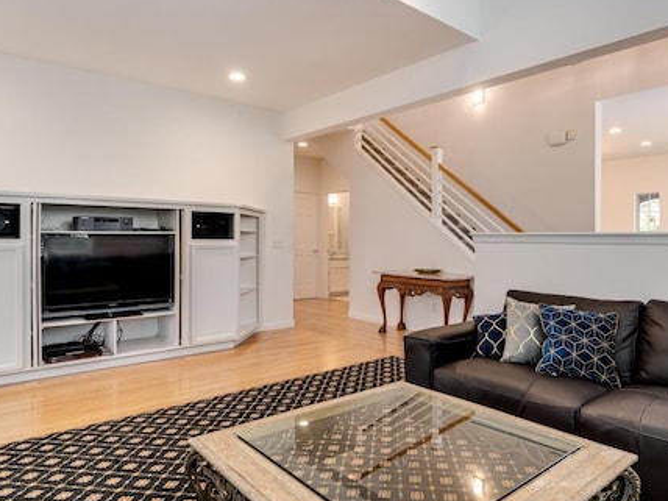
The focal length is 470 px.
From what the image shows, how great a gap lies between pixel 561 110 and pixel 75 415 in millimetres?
5625

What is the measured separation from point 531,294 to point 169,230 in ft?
11.1

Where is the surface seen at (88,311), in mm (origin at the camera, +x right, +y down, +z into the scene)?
(-2139, 528, 4288)

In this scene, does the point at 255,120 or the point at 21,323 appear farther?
the point at 255,120

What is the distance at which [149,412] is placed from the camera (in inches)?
127

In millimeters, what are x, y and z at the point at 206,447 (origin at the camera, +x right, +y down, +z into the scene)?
(-438, 684, 1690)

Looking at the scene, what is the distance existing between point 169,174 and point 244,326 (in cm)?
187

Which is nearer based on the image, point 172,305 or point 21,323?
point 21,323

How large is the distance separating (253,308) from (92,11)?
134 inches

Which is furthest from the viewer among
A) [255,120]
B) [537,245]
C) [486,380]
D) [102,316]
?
[255,120]

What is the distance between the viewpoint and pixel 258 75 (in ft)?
15.1

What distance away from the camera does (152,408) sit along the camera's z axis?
331 centimetres

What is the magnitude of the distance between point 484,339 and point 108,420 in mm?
2436

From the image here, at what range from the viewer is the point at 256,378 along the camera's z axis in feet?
12.9

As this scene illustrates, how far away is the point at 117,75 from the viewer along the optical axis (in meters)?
4.75

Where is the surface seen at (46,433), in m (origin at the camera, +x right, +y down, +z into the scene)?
(-1.69, 1.07, 2.92)

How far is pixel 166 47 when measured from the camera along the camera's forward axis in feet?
13.1

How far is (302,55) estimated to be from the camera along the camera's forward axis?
4073 mm

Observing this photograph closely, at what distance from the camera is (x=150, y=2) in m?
3.23

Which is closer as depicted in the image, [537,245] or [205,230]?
[537,245]

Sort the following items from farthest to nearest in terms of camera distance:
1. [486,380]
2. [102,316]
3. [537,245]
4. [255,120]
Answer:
[255,120] → [102,316] → [537,245] → [486,380]

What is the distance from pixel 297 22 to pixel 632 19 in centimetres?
225

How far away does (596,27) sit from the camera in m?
2.92
